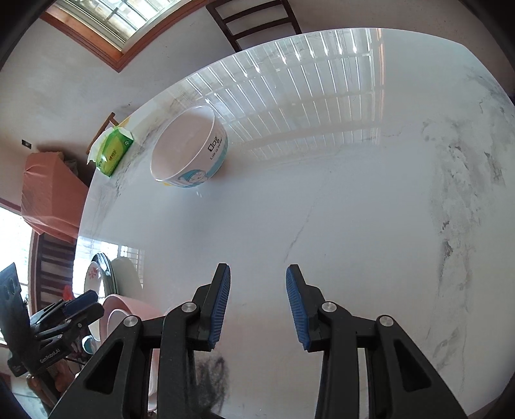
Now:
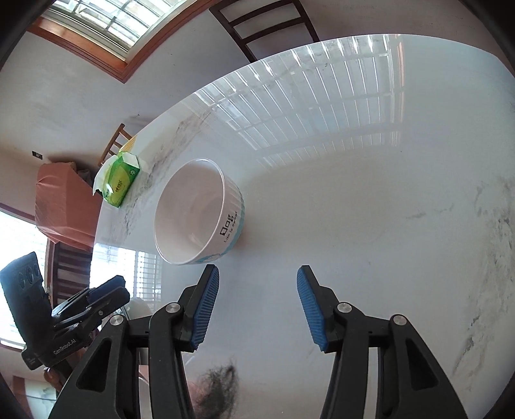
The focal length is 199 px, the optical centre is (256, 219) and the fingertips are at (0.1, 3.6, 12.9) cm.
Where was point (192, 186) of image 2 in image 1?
[186, 131]
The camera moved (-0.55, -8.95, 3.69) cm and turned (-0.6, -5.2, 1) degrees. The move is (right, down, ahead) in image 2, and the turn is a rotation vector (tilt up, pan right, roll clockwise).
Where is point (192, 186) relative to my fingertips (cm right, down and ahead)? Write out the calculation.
Same point in image 1: (186, 131)
Lens distortion: too large to triangulate
Estimated depth ≈ 22.8 cm
Right of the camera ≈ -7.8 cm
Down from the camera ≈ -4.0 cm
From the fingertips = (right, down, depth) − fingertips = (-7.8, -4.0, 22.8) − (0.1, 3.6, 12.9) = (-7.9, -7.6, 9.9) cm
Would closing now pinch that exact spot? no
